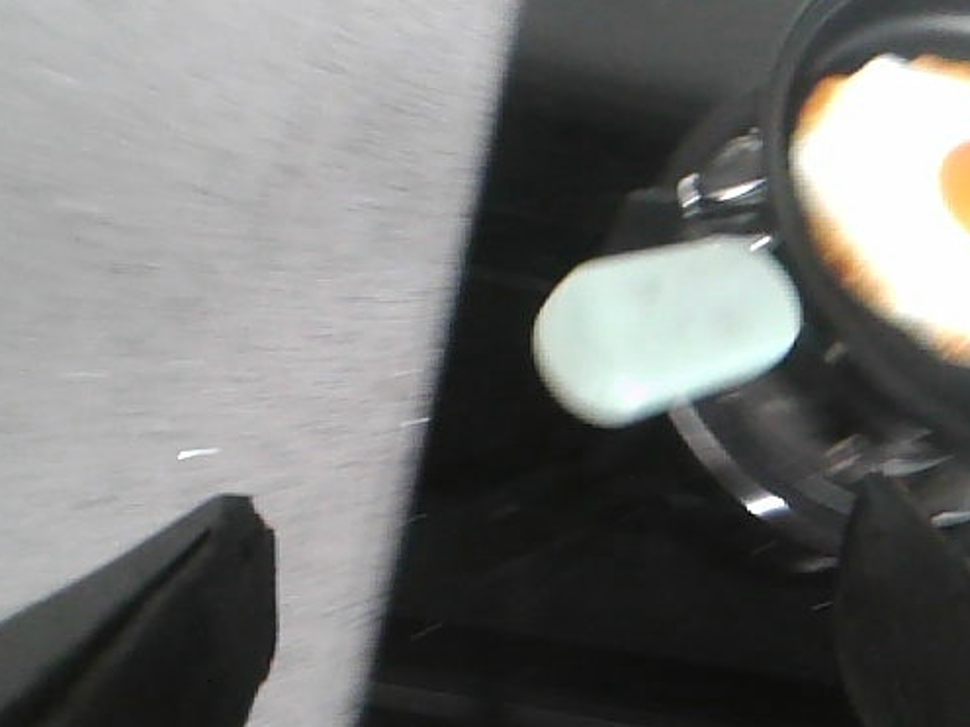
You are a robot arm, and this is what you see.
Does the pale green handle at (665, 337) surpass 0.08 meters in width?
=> No
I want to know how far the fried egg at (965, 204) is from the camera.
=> The camera is 27.6 centimeters from the fried egg at (965, 204).
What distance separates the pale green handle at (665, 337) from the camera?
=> Close to 19.2 centimeters.
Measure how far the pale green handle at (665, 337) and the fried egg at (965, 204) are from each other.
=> Around 13.1 centimeters.
